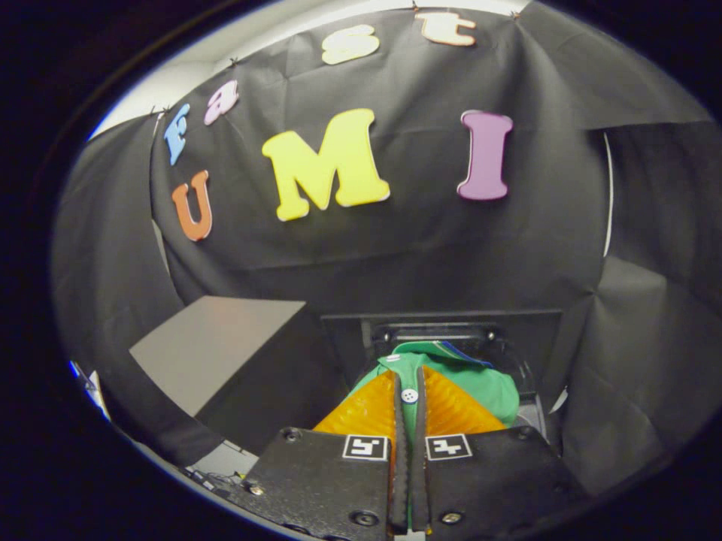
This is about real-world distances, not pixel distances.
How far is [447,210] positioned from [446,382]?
0.595 meters

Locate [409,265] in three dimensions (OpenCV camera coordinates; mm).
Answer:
(146, -17, 723)

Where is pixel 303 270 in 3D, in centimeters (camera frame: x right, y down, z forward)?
(-19.9, -0.2, 81.6)

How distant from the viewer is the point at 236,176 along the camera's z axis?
0.708m

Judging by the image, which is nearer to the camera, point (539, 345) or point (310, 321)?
point (539, 345)

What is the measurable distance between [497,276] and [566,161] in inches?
18.26

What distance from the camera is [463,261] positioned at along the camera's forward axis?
67.7cm

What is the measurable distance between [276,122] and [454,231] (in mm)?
691

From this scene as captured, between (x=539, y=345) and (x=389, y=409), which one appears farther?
(x=539, y=345)

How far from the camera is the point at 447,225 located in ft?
2.086

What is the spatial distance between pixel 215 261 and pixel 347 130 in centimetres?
78.1

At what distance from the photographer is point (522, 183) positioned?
51.8cm

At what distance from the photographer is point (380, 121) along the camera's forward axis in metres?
0.521

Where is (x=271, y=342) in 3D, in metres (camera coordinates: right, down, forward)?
(-0.143, 0.124, 0.343)

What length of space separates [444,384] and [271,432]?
1.108 feet

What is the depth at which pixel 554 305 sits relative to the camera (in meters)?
0.553

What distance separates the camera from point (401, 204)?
24.81 inches

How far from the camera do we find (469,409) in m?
0.080

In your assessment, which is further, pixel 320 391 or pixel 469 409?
pixel 320 391

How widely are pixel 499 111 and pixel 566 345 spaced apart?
2.812ft

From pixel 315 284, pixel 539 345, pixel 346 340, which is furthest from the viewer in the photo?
pixel 315 284

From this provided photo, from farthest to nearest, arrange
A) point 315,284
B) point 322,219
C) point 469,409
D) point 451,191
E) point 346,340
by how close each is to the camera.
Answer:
point 315,284 > point 322,219 > point 451,191 > point 346,340 > point 469,409

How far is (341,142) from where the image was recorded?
564 millimetres
